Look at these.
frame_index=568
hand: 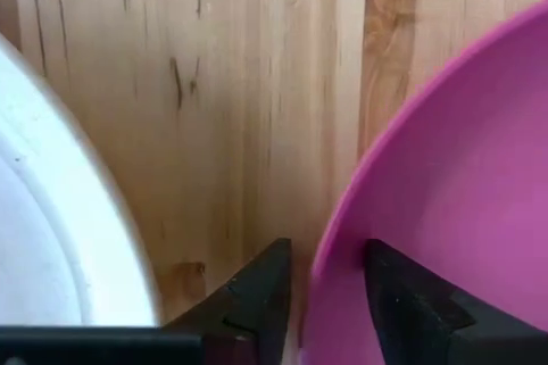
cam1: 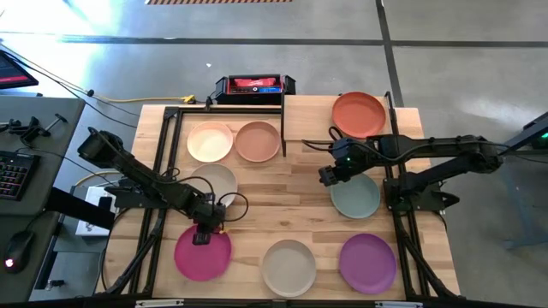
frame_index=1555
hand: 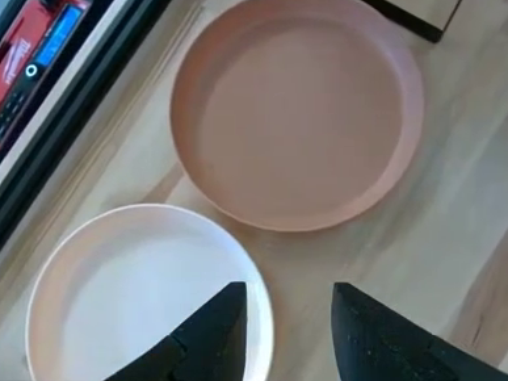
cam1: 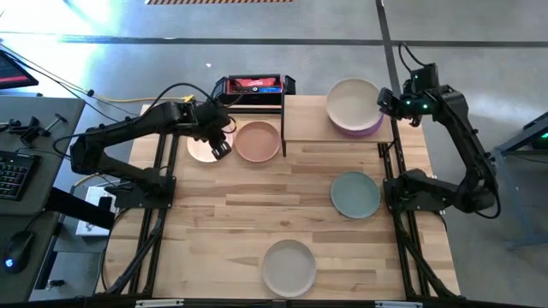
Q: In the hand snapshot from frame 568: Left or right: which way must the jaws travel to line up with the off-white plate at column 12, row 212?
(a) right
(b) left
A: b
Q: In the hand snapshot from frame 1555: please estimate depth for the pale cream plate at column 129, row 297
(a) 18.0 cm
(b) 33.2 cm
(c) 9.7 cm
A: b
